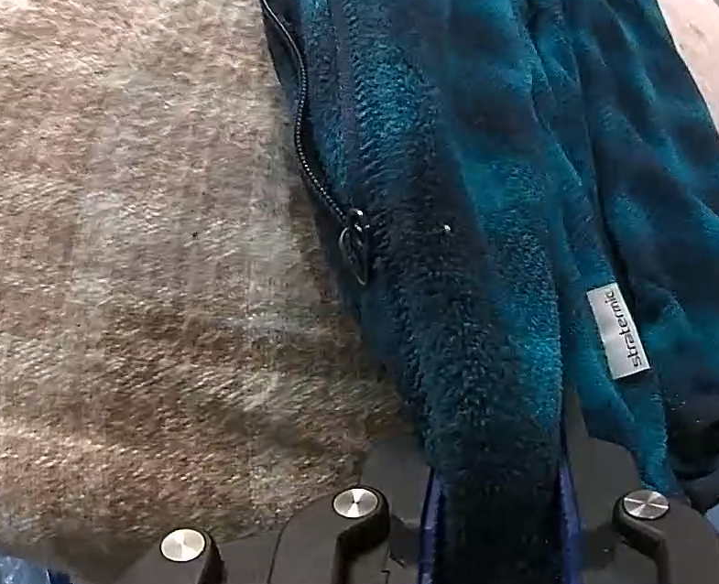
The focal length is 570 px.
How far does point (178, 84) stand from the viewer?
0.509ft

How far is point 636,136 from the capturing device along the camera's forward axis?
0.239m

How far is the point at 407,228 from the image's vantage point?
0.111 m

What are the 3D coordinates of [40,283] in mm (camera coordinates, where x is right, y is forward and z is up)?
(-80, 124, 1)

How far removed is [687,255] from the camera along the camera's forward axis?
8.81 inches

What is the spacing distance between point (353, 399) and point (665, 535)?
4.12 inches

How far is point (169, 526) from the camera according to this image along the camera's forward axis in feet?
0.407

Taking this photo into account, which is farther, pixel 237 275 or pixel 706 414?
pixel 706 414

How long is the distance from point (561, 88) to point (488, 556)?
0.193m

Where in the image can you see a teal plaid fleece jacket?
(495, 87)

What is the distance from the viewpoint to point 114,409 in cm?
12.5

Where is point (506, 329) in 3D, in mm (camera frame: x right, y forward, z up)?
(28, 106, -7)

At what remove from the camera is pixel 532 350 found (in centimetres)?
10.6

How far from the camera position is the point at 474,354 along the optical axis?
0.101 metres

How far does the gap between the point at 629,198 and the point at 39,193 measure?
224mm

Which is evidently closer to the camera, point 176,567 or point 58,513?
point 176,567

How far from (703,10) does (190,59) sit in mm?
665

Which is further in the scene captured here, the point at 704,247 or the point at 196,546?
the point at 704,247
